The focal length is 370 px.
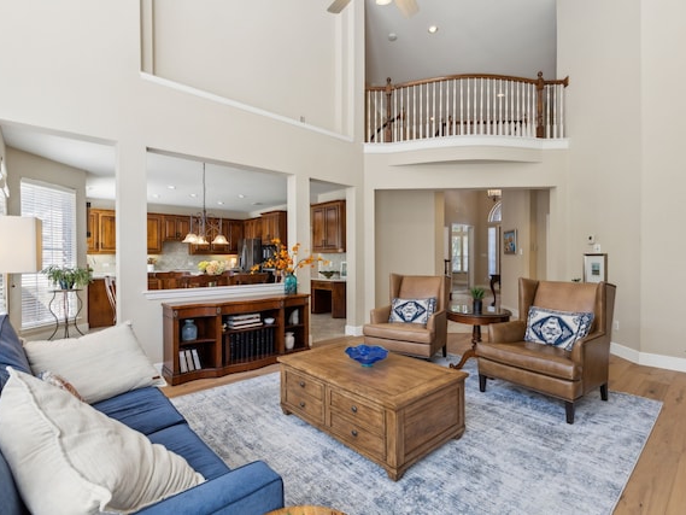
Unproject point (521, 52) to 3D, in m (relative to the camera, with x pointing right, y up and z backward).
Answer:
(3.33, 3.82, -6.83)

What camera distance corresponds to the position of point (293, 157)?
15.8ft

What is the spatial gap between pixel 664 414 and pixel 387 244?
442 centimetres

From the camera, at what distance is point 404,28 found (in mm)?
6310

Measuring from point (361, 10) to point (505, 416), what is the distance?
583 centimetres

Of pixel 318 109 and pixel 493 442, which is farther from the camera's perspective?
pixel 318 109

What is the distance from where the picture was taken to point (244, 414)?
9.49 feet

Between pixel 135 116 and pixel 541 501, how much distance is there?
4.34m

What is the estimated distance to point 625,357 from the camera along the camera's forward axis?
14.2ft

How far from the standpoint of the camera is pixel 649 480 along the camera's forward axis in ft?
6.66

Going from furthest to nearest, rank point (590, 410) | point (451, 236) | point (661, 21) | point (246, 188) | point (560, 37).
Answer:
point (451, 236) → point (246, 188) → point (560, 37) → point (661, 21) → point (590, 410)

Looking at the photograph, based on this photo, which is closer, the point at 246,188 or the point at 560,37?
the point at 560,37

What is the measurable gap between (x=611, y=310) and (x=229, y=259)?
362 inches

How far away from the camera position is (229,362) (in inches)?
155

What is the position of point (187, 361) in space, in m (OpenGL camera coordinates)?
(-1.56, -1.04, -3.74)

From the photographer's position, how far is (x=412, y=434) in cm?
212

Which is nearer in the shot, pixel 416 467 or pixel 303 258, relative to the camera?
pixel 416 467

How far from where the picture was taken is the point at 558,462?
2.19 meters

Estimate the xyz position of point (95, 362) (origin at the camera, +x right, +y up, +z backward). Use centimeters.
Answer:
(-138, -59, -209)

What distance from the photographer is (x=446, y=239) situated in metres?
11.6

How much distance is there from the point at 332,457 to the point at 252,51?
4.61 metres

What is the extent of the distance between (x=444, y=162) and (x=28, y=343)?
5043mm

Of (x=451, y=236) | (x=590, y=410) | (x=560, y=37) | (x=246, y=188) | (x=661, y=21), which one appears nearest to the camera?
(x=590, y=410)
